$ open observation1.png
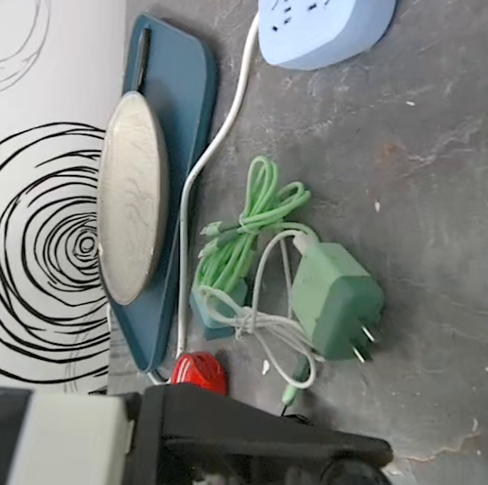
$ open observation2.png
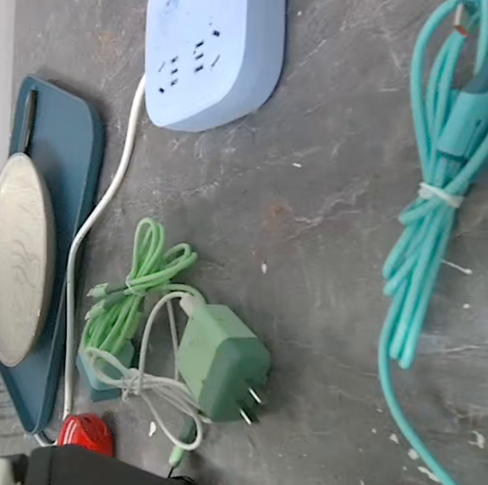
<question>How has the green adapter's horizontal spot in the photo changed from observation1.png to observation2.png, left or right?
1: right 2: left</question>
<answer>2: left</answer>
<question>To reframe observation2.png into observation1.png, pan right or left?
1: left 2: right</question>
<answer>1: left</answer>
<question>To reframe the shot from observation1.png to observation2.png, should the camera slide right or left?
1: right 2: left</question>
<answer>1: right</answer>
